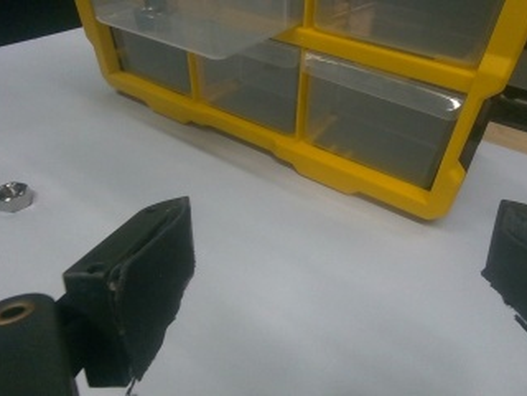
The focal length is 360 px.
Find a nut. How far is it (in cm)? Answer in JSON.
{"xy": [12, 195], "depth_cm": 26.3}
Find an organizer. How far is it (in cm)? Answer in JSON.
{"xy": [349, 83], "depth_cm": 25.0}
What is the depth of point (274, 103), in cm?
30.9
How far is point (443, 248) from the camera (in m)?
0.27
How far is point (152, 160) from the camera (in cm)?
32.3
